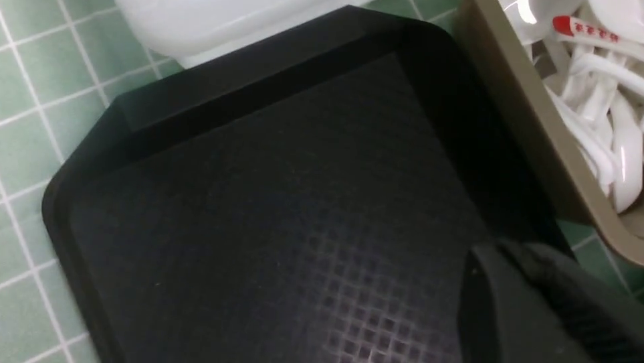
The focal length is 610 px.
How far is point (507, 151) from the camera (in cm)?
43.1
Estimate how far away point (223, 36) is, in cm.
28.1
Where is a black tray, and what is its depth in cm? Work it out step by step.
Position in the image: (279, 191)
Edge pixels: (81, 310), (512, 141)
Apparent span = sqrt((512 - 81)**2 + (310 - 141)**2) = 463 px
Physical span ~ 30.8 cm
Depth = focal length * physical span / apparent span = 610 * 30.8 / 463 = 40.6 cm
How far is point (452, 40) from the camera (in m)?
0.439
